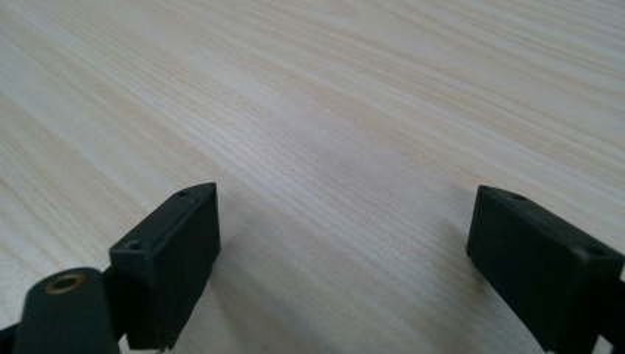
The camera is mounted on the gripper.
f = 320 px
* **the point at 136,137 vs the point at 217,335 nearer:** The point at 217,335.
* **the point at 554,151 ↔ the point at 136,137 distance:** 16.2 cm.
* **the point at 498,78 camera depth:** 14.0 cm.
* **Distance (the point at 217,335, the point at 498,78):** 14.9 cm.
* **est. distance the point at 158,127 to the point at 345,154:** 7.5 cm.
* **the point at 158,127 observed depth:** 12.8 cm.
